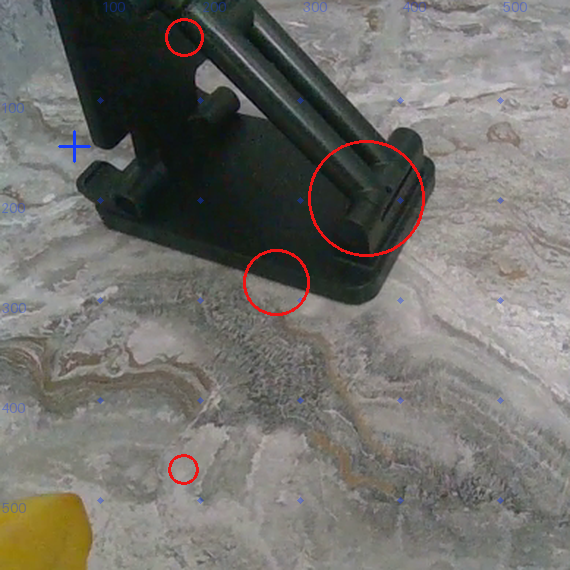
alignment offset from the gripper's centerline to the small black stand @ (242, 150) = left 5.1 cm, up 3.2 cm
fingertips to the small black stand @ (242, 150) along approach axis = 15.9 cm
